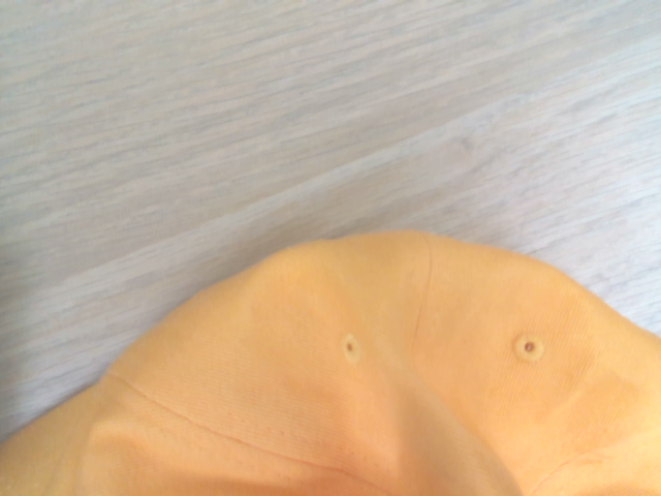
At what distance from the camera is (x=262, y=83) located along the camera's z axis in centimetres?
21.8

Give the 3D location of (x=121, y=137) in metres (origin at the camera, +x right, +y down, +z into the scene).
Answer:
(-0.072, -0.036, 0.217)

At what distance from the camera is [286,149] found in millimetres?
219

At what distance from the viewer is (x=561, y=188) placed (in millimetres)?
221

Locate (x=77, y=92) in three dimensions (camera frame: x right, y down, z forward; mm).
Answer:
(-87, -51, 217)

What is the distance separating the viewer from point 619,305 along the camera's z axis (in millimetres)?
225

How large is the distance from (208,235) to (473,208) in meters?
0.094

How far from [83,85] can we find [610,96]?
0.182 meters

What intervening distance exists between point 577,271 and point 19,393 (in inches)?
7.77

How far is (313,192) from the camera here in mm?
220

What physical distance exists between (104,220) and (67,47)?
61mm

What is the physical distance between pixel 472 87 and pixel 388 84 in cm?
2.9

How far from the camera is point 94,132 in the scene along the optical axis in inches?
8.53

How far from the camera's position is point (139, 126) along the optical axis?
217 millimetres

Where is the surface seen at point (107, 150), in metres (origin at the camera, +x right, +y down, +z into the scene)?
(-0.077, -0.032, 0.217)

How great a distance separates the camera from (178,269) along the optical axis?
8.57 inches

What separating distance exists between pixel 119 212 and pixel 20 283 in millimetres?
41

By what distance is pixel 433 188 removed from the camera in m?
0.221
